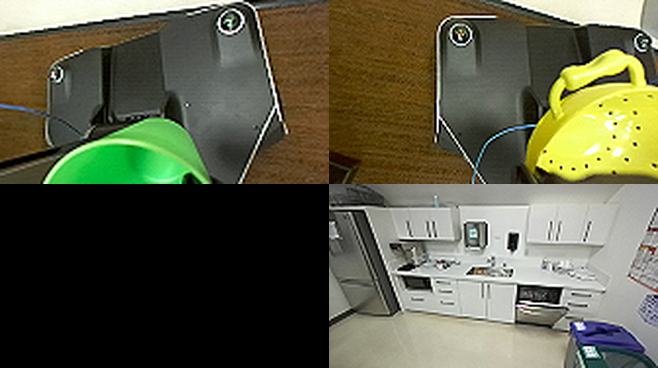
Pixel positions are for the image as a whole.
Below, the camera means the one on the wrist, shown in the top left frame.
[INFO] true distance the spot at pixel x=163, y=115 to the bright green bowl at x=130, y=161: 29 cm
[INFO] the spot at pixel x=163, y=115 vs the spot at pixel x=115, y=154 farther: the spot at pixel x=163, y=115
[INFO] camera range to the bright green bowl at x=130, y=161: 17 cm
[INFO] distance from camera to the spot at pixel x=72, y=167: 12 cm
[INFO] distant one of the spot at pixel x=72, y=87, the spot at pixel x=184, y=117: the spot at pixel x=72, y=87
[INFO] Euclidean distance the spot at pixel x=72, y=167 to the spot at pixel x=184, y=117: 34 cm
